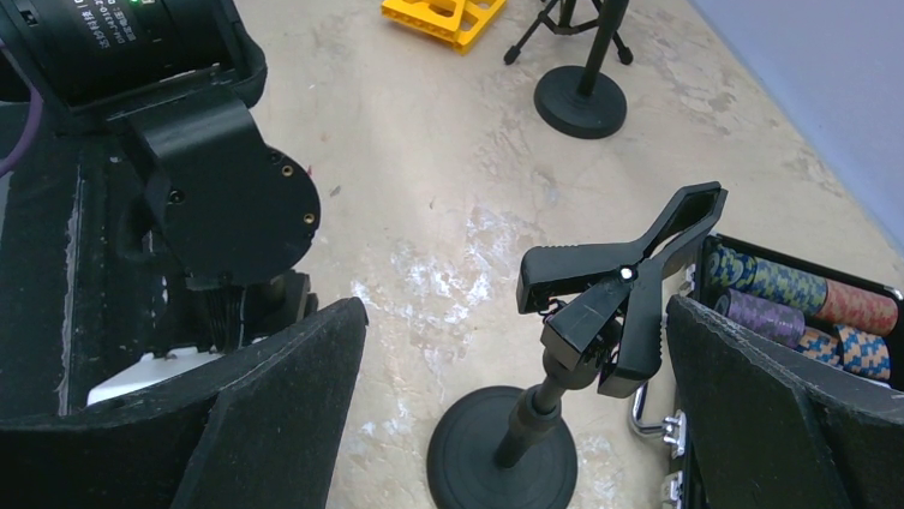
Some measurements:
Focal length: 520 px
Does reaching the black clamp @ <603, 328> mean moving the hand left or right? Right
In the direction the gripper is pointing, how far off is the black clamp @ <603, 328>, in m? Approximately 0.006 m
